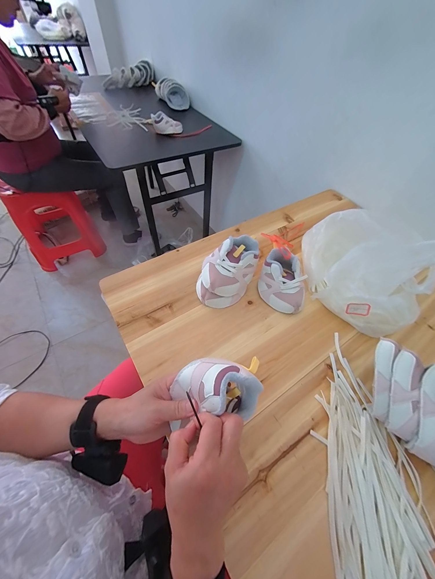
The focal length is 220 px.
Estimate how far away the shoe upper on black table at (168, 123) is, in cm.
97.1
